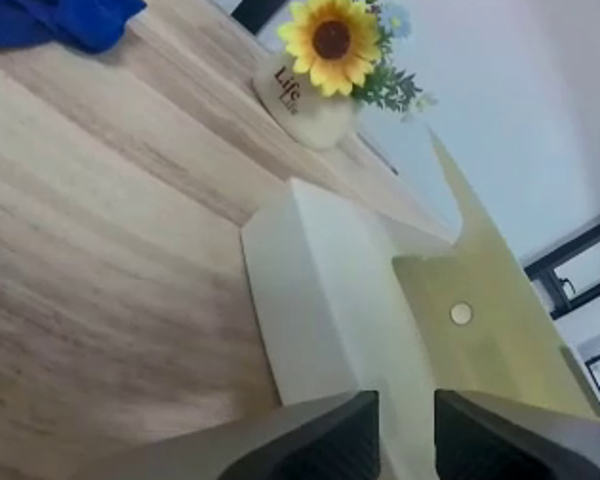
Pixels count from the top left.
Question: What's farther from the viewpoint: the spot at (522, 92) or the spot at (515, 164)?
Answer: spot at (515, 164)

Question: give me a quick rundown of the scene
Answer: A wood-grain tabletop seen at a tilt, with a pale box in front of the gripper jaws. A white vase with a sunflower and other flowers stands behind it, and some blue fabric is at the top left. There's a pale wall and dark-framed windows in the background.

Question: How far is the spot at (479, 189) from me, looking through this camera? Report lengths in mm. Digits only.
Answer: 947

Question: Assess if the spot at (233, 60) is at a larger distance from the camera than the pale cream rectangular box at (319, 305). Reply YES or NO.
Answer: YES.

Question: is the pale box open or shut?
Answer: open, flap raised

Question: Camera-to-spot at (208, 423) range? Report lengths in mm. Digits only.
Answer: 120

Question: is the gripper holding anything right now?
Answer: No, the jaws are apart with nothing visibly gripped between them.

